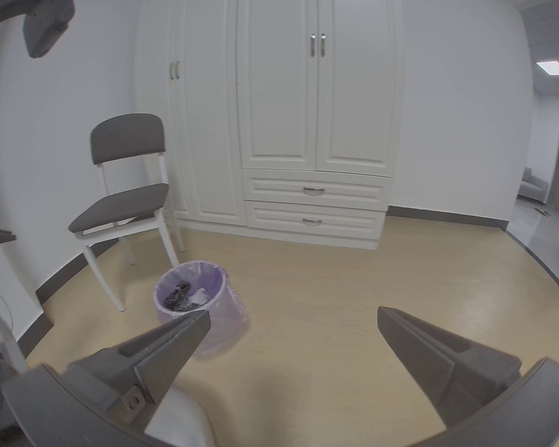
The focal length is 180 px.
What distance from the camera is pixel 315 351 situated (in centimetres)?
53.0

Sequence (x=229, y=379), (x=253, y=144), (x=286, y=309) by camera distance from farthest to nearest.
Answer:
(x=253, y=144)
(x=286, y=309)
(x=229, y=379)

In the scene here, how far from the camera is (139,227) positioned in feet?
1.870

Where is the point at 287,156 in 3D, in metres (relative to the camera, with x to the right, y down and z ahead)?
(0.039, -0.334, 0.887)

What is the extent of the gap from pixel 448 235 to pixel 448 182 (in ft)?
1.457

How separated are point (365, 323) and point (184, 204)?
126.8 cm

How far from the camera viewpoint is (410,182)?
1242mm

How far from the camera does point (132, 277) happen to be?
0.833 m

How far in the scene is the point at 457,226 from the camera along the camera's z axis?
3.950ft

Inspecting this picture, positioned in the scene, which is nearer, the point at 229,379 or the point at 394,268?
the point at 229,379

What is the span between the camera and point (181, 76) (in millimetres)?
790

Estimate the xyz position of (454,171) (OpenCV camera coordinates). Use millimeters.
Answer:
(1422, -426, 1080)

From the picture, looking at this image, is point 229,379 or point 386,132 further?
point 386,132

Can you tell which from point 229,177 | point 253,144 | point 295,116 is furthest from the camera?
point 229,177

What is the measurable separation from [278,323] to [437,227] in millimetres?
1474

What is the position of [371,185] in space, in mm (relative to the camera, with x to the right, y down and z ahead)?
(457, -188, 839)

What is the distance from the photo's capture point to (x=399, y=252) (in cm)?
97.8

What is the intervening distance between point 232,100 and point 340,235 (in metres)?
0.931

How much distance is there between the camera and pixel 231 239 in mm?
1181

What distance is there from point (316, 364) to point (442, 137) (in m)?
1.663

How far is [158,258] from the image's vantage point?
992mm

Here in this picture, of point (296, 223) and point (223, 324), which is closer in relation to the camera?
point (223, 324)

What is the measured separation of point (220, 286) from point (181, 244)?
660mm
